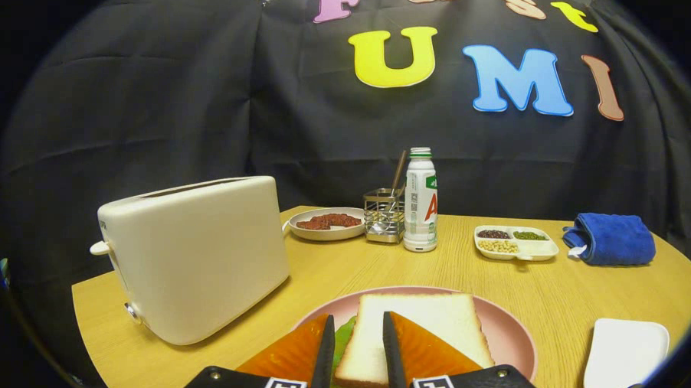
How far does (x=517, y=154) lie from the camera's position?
22.59 inches

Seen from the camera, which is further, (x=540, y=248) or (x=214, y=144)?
(x=214, y=144)

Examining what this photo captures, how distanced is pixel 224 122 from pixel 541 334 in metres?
1.025

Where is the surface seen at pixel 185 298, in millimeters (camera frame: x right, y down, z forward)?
(-156, 109, 177)

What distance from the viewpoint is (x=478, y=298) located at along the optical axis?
195 millimetres

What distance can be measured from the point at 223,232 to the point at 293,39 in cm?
95.3

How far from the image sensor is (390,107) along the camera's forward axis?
708 mm

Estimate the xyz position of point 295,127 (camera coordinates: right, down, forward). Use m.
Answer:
(-0.180, -0.274, 0.839)

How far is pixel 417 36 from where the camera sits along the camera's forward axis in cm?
62.5

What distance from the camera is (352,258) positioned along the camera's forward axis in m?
0.414

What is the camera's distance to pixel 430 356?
0.261ft

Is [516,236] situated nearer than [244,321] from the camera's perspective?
No

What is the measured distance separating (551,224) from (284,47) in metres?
1.140

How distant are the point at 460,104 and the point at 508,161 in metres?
0.234

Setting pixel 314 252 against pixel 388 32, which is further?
pixel 388 32

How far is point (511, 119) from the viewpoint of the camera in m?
0.562

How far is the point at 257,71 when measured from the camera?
0.855 m

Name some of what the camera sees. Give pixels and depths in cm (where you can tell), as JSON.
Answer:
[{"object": "cream toaster", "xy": [193, 257], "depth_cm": 19.1}, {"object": "wire utensil caddy", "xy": [384, 216]}, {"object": "wooden table", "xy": [553, 292], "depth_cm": 21.0}, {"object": "white bread slice", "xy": [430, 319]}, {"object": "pink plate", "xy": [515, 345], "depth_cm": 13.0}, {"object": "white tray", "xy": [622, 357]}]
